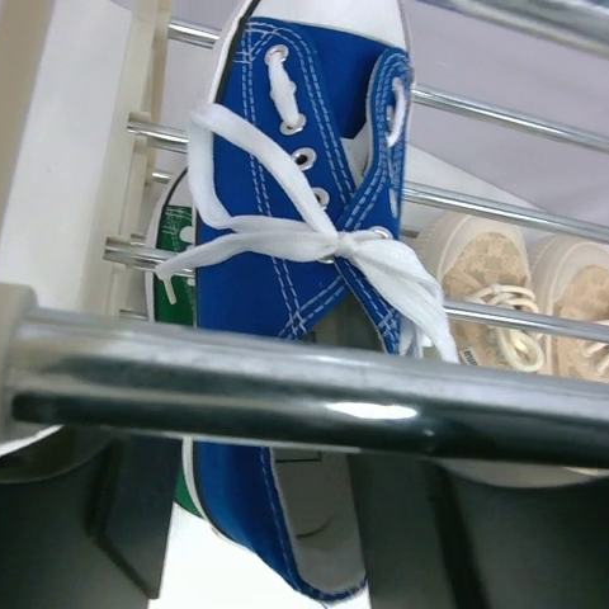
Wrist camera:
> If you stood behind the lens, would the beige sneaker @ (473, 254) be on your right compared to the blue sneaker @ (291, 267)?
Yes.
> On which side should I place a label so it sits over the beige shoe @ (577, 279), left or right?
Right.
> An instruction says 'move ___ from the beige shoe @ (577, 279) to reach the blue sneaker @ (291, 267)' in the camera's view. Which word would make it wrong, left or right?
Right.
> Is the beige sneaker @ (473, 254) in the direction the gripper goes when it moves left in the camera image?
No.
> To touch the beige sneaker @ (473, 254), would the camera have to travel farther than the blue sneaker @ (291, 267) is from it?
Yes.
